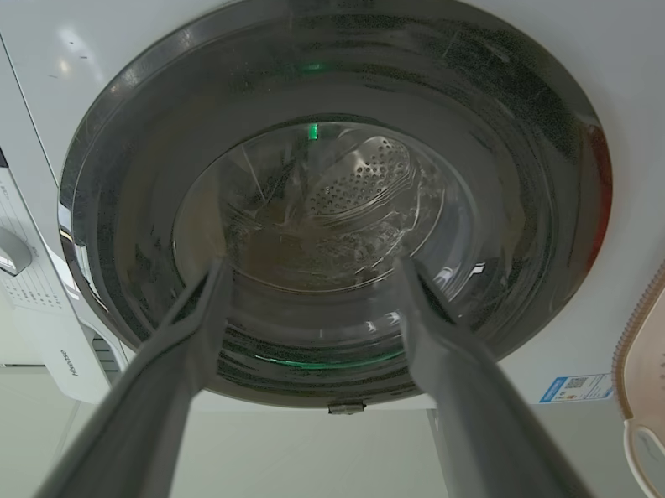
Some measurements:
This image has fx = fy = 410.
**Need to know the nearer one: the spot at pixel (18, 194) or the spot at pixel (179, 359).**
The spot at pixel (179, 359)

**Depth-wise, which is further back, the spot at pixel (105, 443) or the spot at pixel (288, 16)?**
The spot at pixel (288, 16)

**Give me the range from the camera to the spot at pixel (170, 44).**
27 centimetres

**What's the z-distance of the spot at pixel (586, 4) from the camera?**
31 centimetres

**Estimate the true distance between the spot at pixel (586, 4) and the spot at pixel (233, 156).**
29 centimetres

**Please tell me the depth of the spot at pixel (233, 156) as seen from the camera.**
34 centimetres

